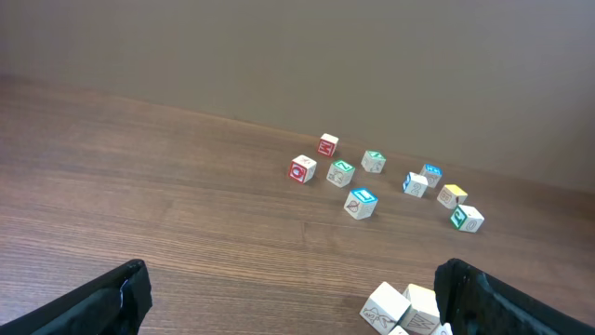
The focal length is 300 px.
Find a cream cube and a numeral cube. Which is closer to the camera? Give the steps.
Cream cube: pixel (373, 161), depth ≈ 54.8 cm
Numeral cube: pixel (466, 219), depth ≈ 45.0 cm
Compare the depths: 45.0 < 54.8
Closer: numeral cube
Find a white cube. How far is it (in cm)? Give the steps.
Location: (363, 200)
Endpoints: (353, 217), (367, 190)
Size in pixels = √((367 − 353)² + (217 − 190)²) = 30 px
Real size ≈ 4.4 cm
Depth = focal length × real size ÷ size in pixels = 300 × 4.4 ÷ 30 = 44.0 cm
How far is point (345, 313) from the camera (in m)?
0.29
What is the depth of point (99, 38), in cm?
52.7
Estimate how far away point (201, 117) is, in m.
0.58
